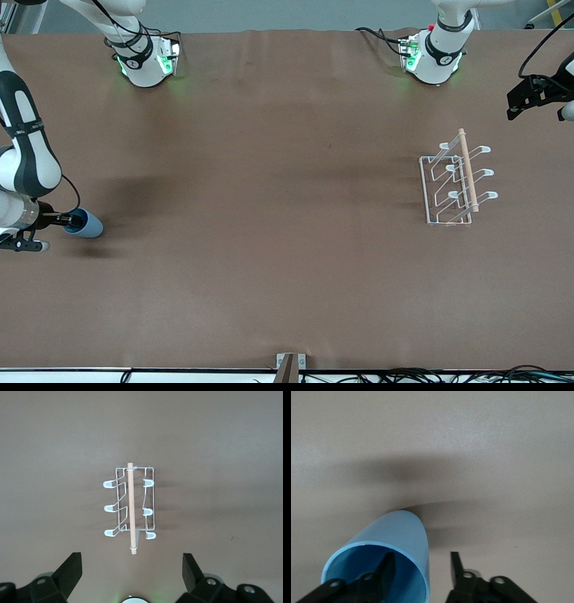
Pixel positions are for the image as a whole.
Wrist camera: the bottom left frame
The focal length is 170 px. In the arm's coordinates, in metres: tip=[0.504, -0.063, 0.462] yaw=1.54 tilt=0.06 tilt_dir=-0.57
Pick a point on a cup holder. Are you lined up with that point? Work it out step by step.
Cup holder: at (130, 507)
Spot straight below the gripper: (144, 498)
Gap right in the image ≈ -0.031 m
Gap up in the image ≈ -0.002 m
Image right, in the arm's axes = (cos(yaw), sin(yaw)) = (cos(1.54), sin(1.54)) = (0.031, 1.000)
Image up, in the arm's axes = (-sin(yaw), cos(yaw)) = (-1.000, 0.031)
Move = gap right × image right + gap up × image up = -0.031 × (0.031, 1.000) + (-0.002) × (-1.000, 0.031) = (0.001, -0.031) m
New position = tip + move = (0.504, -0.063) + (0.001, -0.031) = (0.505, -0.094) m
Distance to move = √(0.001² + (-0.031)²) = 0.031 m
Lined up (within 0.02 m)? 0.031 ≥ 0.02, so no
